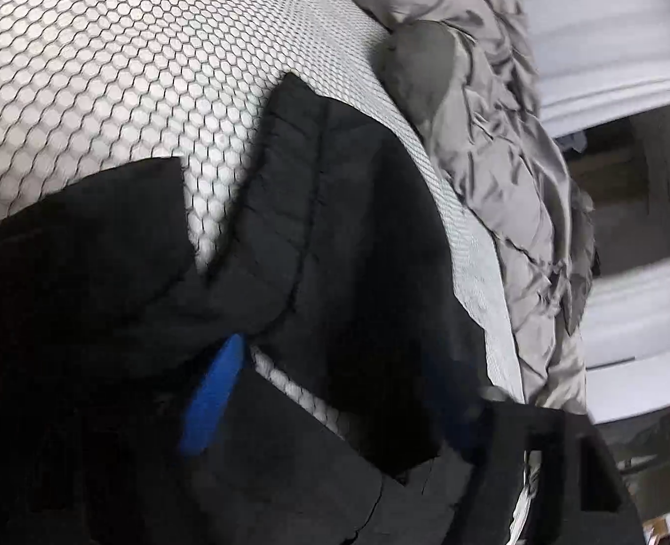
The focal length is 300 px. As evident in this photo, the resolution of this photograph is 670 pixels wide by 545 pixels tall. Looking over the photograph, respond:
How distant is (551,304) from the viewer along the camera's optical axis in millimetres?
746

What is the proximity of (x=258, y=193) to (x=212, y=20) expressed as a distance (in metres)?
0.14

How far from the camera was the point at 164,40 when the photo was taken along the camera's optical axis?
11.6 centimetres

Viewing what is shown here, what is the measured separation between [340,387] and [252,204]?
10.7cm

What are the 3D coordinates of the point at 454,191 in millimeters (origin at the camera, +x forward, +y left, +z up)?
(482, -206, 137)

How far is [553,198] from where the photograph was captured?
0.67 meters

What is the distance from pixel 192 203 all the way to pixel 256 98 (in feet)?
0.30

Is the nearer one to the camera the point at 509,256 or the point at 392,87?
the point at 392,87

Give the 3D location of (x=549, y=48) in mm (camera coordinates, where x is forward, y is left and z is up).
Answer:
(1216, -1451, 1444)

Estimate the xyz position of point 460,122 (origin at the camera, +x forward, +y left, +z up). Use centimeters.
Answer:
(38.0, -18.6, 21.6)

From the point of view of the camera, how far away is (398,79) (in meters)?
0.33

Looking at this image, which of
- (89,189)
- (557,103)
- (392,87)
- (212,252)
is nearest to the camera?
(89,189)

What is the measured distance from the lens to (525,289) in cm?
71.9

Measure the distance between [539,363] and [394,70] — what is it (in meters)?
0.90

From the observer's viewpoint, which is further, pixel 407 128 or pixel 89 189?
pixel 407 128

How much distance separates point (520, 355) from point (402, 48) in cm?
83.6

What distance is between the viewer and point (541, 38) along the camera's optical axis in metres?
1.21

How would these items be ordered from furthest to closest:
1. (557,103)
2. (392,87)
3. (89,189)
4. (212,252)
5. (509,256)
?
(557,103) > (509,256) > (392,87) > (212,252) > (89,189)

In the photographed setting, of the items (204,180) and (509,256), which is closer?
(204,180)

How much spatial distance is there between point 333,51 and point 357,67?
0.144 feet

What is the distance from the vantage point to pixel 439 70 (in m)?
0.32

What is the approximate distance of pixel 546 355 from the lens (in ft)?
2.51

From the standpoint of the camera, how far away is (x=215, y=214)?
13.5 centimetres
